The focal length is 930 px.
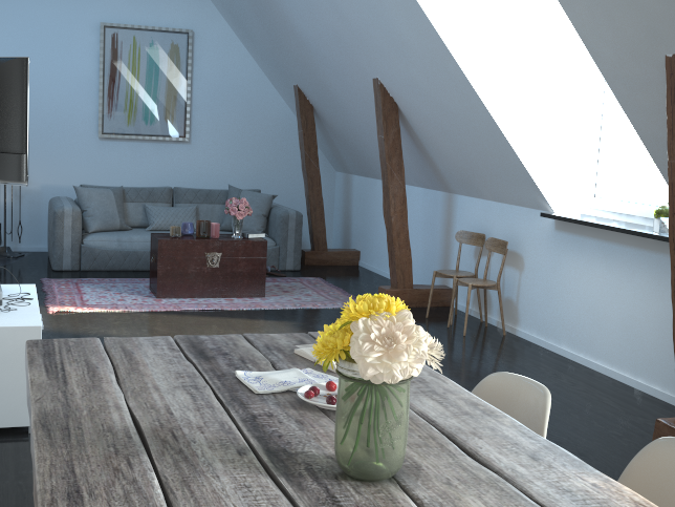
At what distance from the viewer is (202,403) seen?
226 cm

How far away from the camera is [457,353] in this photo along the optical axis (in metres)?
6.28

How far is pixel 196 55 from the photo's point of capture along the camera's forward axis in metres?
10.0

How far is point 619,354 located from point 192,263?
3504 mm

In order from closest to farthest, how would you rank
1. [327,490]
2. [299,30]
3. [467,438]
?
[327,490], [467,438], [299,30]

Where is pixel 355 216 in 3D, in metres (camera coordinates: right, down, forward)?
(0.20, -0.40, 10.13)

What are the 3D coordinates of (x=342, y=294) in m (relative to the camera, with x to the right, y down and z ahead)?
(0.04, 0.36, 8.22)

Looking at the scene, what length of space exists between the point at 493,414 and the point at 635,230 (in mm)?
3505

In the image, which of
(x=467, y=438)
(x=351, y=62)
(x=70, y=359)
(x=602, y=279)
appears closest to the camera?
(x=467, y=438)

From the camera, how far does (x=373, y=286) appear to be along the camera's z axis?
8.75 metres

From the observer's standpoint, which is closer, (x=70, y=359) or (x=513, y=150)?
(x=70, y=359)

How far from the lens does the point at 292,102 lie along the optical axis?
1015cm

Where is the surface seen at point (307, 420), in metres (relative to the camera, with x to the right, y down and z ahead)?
(-0.07, 0.39, 2.18)

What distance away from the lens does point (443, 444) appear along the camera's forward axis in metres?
2.07

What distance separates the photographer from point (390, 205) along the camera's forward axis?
7.63 m

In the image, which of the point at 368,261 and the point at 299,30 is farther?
the point at 368,261

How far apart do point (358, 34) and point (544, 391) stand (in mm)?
5057

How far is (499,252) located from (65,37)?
5263 millimetres

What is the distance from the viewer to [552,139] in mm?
6389

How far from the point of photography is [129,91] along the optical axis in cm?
980

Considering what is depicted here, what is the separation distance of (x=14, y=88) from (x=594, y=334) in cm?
382

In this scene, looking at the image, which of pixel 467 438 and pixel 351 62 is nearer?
pixel 467 438

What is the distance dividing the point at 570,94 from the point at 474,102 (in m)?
0.68
